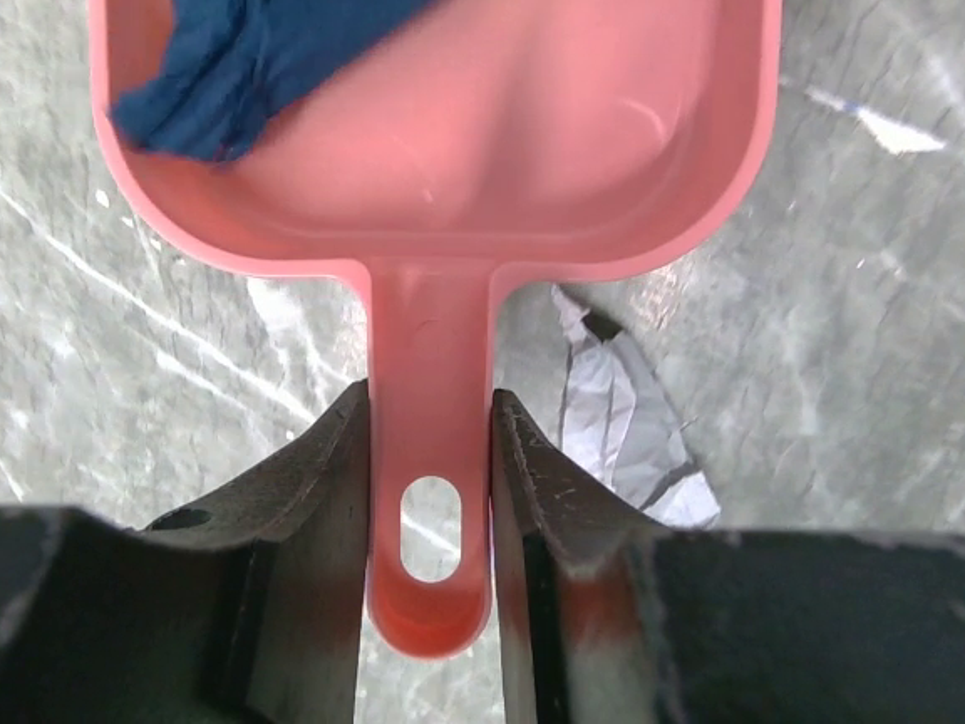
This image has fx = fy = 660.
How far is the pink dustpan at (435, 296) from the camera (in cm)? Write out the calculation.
Actual size ≈ 14.6 cm
Edges: (435, 7), (435, 654)
Apparent size = 654 - 7 = 647 px
Distance from the camera = focal length * actual size / apparent size = 660 * 14.6 / 647 = 14.9 cm
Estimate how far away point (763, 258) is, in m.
0.19
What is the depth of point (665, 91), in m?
0.16
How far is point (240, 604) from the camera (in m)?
0.05
